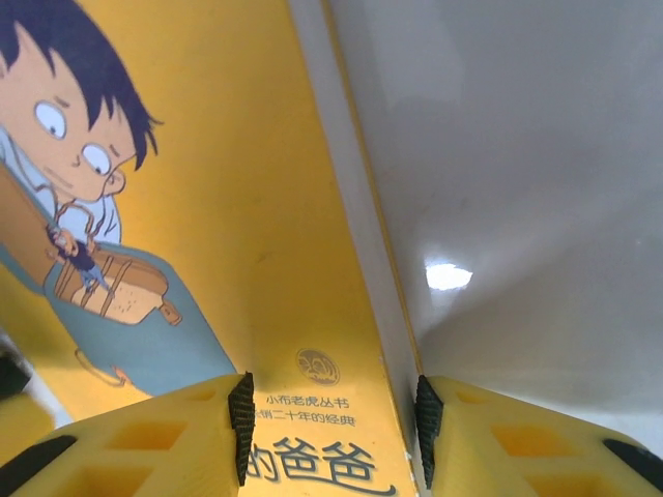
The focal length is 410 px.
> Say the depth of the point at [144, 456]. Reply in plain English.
It's about 2.3 inches away.
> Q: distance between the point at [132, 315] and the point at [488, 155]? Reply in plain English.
About 3.6 inches, straight-line.
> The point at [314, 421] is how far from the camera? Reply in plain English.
The point at [314, 421] sits about 3.7 inches away.
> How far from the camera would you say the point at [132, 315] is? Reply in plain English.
Roughly 4.1 inches from the viewpoint.
